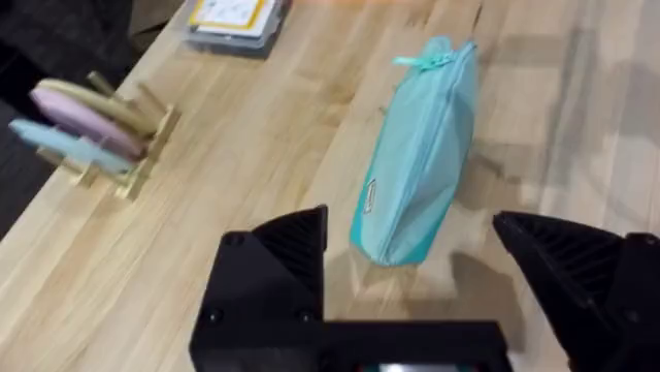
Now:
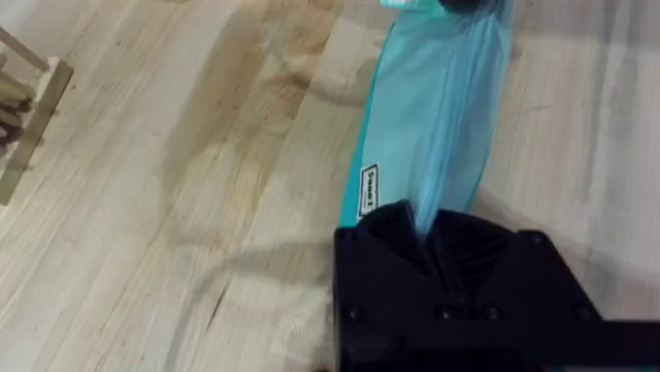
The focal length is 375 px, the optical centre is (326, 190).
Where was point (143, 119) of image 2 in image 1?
[225, 147]
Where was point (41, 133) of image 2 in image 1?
[158, 155]
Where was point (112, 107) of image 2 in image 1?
[205, 139]
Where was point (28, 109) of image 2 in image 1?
[152, 139]
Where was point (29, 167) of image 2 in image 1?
[149, 177]
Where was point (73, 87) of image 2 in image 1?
[180, 124]
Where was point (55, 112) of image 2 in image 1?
[167, 141]
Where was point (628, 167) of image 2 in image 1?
[575, 191]
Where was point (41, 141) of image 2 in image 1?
[158, 160]
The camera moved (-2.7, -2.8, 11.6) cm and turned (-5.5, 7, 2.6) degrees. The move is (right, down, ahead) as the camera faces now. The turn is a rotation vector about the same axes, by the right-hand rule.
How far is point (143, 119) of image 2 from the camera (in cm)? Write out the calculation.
Same point in image 1: (225, 147)
Lens distortion: small
Without the rotation = (225, 147) rotated by (5.5, -7, -2.6) degrees = (169, 113)
Shift in x = 169 - 143 = 26 px
Pixels from centre = 169 - 326 = -157 px
Depth = (focal length * move right - pixels from centre * move ahead) / shift = (375 * (-2.7) - (-157) * 11.6) / 26 = (-1012.5 - (-1821.2)) / 26 = 808.7 / 26 = 31.1 cm
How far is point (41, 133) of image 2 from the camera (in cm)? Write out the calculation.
Same point in image 1: (158, 155)
Lens distortion: small
Without the rotation = (158, 155) rotated by (5.5, -7, -2.6) degrees = (94, 124)
Shift in x = 94 - 41 = 53 px
Pixels from centre = 94 - 326 = -232 px
Depth = (focal length * move right - pixels from centre * move ahead) / shift = (375 * (-2.7) - (-232) * 11.6) / 53 = (-1012.5 - (-2691.2)) / 53 = 1678.7 / 53 = 31.7 cm
